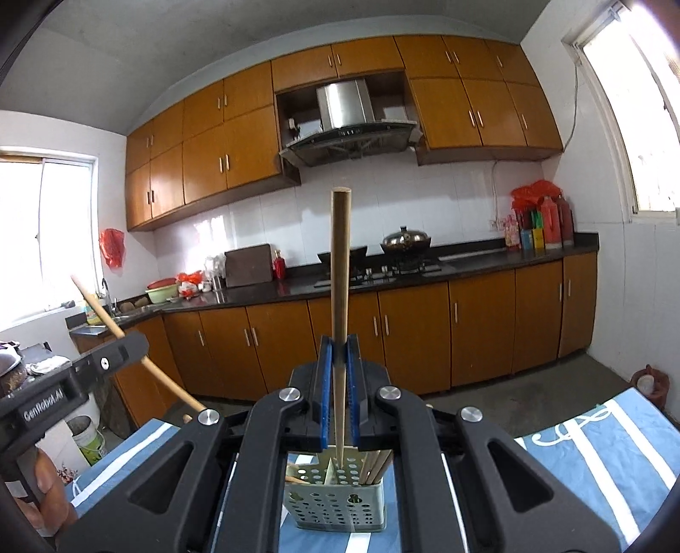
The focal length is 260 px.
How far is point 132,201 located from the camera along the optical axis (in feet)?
5.724

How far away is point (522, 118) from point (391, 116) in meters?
1.009

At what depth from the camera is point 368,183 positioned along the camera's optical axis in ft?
5.989

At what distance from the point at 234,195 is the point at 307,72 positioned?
41.49 inches

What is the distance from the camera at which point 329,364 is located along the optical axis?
9.6 centimetres

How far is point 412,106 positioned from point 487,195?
862 mm

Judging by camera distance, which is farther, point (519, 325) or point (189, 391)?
point (189, 391)

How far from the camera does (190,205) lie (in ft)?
5.600

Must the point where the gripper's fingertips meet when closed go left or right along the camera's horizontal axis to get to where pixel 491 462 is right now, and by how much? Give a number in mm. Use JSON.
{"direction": "right", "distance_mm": 37}

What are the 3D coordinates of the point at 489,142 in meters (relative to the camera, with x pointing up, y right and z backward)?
(0.849, 0.956, -1.313)

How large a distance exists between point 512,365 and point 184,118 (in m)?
2.969

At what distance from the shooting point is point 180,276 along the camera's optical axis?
79.14 inches

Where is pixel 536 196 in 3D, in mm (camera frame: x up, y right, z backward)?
(562, 1397, -1407)

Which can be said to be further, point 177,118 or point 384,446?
point 177,118

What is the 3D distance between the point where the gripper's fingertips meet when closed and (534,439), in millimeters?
475

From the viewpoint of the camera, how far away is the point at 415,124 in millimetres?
1300

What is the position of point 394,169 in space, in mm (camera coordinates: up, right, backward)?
(776, 399, -1783)

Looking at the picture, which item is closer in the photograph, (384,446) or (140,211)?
(384,446)

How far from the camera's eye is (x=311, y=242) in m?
1.943

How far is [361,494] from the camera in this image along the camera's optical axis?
0.690ft

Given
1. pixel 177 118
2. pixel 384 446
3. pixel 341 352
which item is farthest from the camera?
pixel 177 118

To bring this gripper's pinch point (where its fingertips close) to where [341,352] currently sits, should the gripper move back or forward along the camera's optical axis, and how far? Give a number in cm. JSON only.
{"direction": "back", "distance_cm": 2.0}

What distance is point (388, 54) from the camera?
1.300 metres

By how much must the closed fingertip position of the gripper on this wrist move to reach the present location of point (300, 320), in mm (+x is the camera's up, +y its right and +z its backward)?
(-211, -219, -1300)

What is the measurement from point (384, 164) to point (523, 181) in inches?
45.33

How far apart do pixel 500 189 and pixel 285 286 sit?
175.2 cm

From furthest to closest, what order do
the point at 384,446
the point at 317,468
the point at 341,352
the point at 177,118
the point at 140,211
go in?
1. the point at 140,211
2. the point at 177,118
3. the point at 317,468
4. the point at 341,352
5. the point at 384,446
